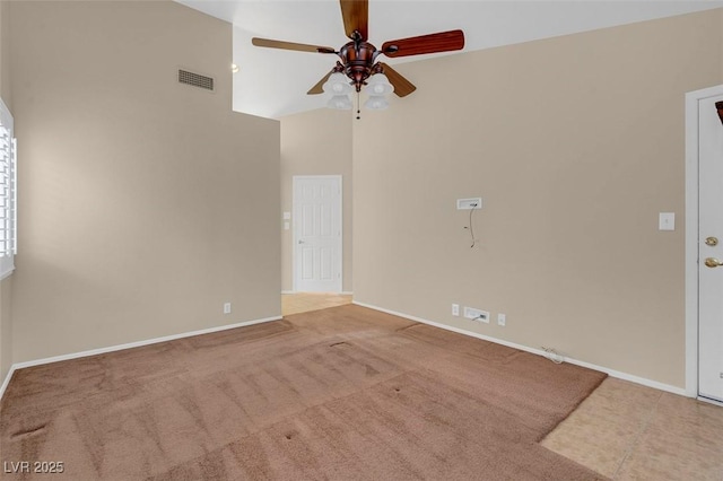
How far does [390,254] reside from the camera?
14.9 ft

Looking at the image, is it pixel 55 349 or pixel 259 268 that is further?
pixel 259 268

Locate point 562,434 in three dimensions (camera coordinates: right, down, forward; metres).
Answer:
(1.20, 1.16, 1.95)

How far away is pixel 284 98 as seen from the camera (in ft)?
18.0

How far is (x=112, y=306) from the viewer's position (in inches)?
123

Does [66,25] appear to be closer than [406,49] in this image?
No

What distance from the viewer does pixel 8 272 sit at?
94.8 inches

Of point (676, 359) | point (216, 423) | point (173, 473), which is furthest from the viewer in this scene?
point (676, 359)

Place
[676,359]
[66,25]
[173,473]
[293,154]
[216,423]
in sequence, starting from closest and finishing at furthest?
[173,473]
[216,423]
[676,359]
[66,25]
[293,154]

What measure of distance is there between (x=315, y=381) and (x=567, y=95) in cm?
326

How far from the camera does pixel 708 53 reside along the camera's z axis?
2.28m

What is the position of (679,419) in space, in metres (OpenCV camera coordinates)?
(2.05, 1.16, 2.11)

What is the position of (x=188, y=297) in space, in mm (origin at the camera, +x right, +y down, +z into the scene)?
(-1897, 624, 3568)

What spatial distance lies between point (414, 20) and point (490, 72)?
96 centimetres

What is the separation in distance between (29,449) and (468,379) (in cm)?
278

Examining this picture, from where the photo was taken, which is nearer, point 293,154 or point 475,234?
point 475,234

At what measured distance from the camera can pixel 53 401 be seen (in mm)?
2250

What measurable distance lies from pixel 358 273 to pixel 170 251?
256cm

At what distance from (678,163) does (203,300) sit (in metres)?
4.48

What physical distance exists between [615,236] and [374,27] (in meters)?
2.94

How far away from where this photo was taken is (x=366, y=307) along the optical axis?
15.9ft

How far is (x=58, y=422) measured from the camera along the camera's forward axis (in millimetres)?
2010

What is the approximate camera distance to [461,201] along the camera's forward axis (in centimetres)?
370
